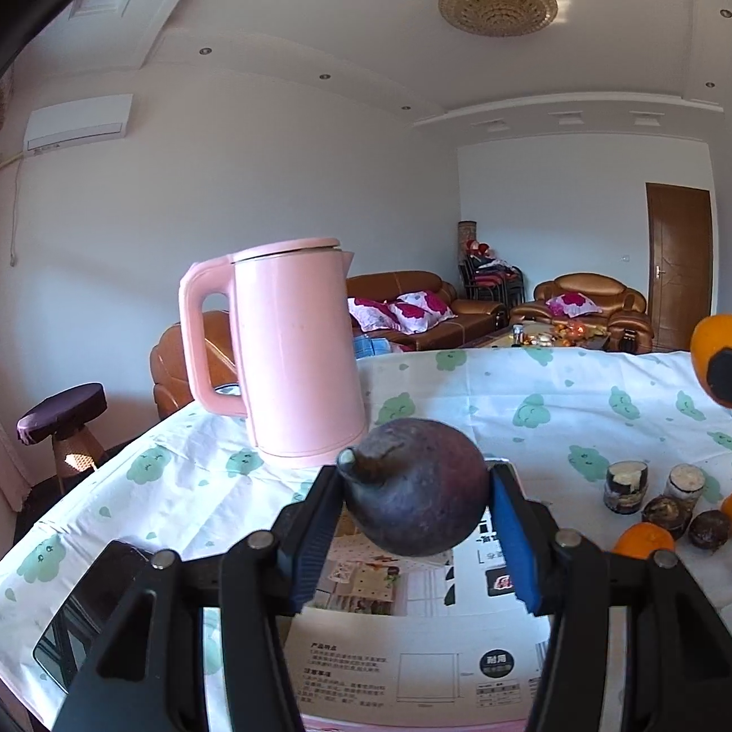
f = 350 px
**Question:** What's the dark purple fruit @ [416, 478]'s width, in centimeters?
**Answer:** 4.7 cm

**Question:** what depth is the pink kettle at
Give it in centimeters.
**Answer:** 33.4 cm

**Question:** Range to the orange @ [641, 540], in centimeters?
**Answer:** 17.0 cm

